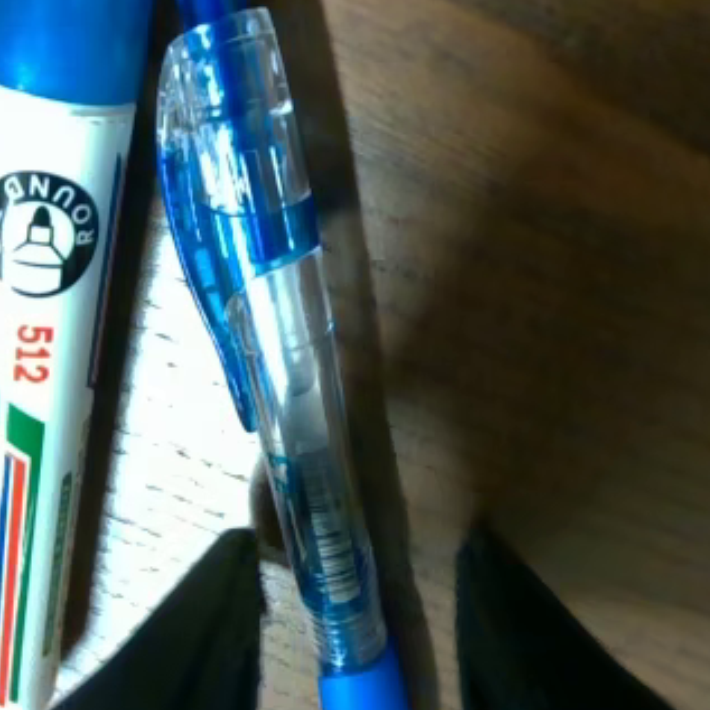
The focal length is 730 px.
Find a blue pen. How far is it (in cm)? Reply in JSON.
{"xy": [231, 153], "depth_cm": 6.5}
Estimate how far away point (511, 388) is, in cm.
8.2
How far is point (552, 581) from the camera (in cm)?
9.3
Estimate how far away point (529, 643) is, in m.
0.064
